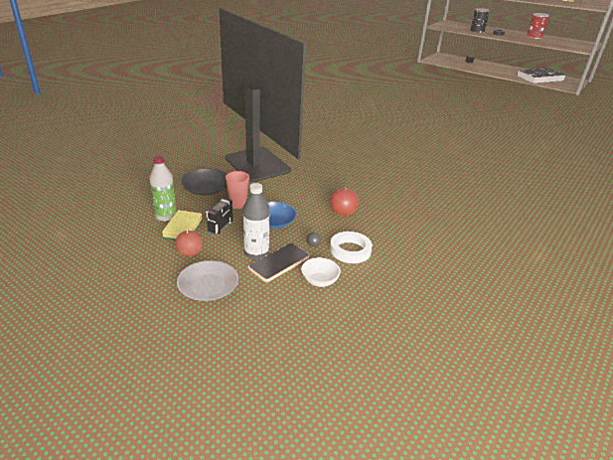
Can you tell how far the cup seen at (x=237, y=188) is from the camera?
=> 1.41 m
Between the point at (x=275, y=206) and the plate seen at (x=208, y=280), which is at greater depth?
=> The point at (x=275, y=206)
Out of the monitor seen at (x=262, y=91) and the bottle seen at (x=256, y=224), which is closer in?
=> The bottle
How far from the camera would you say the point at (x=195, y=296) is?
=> 1.11 m
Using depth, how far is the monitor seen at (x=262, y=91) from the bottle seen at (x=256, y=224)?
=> 0.52 m
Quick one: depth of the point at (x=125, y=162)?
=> 1.67 m
